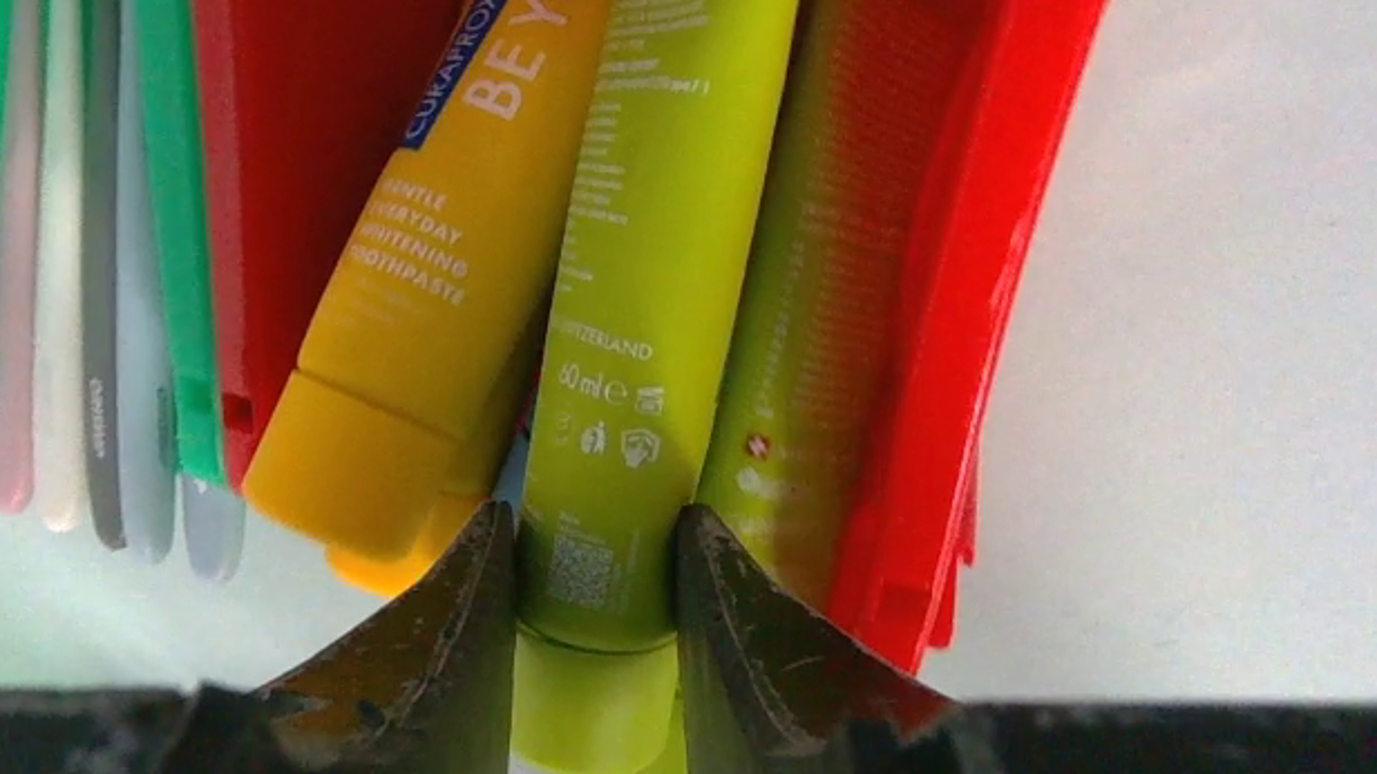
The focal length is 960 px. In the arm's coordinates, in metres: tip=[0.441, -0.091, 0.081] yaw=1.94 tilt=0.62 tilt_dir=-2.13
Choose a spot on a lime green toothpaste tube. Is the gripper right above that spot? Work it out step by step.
Lime green toothpaste tube: at (689, 81)
Going straight down, the gripper lands at: (732, 370)
Error right in the image ~ 0.010 m (as if seen from straight overhead; perspective puts the point's pixel left of the landing spot)
Error up in the image ~ 0.066 m
Image right, in the arm's axes = (cos(yaw), sin(yaw)) = (cos(1.94), sin(1.94)) = (-0.361, 0.933)
Image up, in the arm's axes = (-sin(yaw), cos(yaw)) = (-0.933, -0.361)
Move = error right * image right + error up * image up = 0.010 * (-0.361, 0.933) + 0.066 * (-0.933, -0.361) = (-0.065, -0.014) m
Goal = tip + move = (0.441, -0.091) + (-0.065, -0.014) = (0.376, -0.105) m
Length of the move = sqrt((-0.065)**2 + (-0.014)**2) = 0.066 m
Lined up (within 0.02 m)? 0.066 >= 0.02, so no
